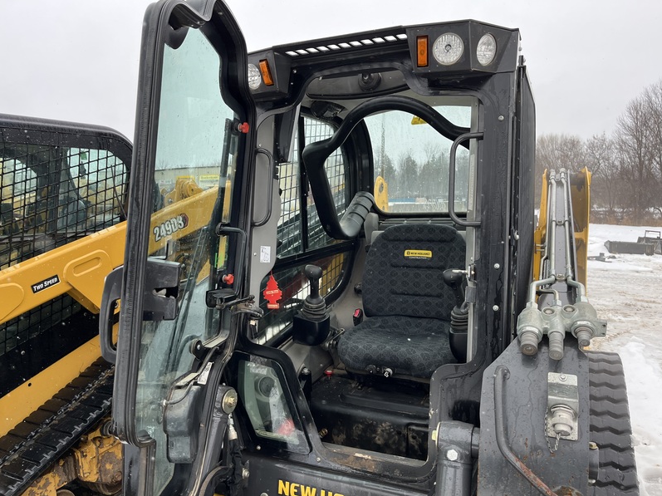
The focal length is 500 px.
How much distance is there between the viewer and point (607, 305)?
8.40 m

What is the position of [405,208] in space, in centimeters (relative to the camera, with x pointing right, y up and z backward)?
(60, 32, -404)

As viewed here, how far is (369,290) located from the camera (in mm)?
3490

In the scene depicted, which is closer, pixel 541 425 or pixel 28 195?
pixel 541 425

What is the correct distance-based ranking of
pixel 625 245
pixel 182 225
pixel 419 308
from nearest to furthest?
pixel 182 225
pixel 419 308
pixel 625 245

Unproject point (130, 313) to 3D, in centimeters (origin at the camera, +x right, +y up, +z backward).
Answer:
(-61, -20, -153)

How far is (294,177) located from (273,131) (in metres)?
0.76

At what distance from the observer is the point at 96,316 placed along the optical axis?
10.0 ft

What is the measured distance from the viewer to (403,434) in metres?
2.63

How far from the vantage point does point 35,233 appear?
267 centimetres

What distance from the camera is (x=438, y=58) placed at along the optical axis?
76.4 inches

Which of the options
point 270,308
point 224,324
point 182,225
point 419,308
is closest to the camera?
point 182,225

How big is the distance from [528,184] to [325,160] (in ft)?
4.00

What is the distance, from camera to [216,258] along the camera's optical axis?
209 centimetres

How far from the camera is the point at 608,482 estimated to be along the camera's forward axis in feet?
6.46

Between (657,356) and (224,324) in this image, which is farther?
(657,356)

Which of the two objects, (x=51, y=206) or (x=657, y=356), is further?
(x=657, y=356)

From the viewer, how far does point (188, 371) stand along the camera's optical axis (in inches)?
77.9

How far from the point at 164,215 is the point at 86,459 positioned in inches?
68.5

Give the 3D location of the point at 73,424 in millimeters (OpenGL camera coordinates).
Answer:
(-1333, -916, -2588)

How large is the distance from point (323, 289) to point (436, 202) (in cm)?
113

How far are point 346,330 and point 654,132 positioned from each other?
28.5 m

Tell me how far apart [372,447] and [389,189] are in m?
2.08
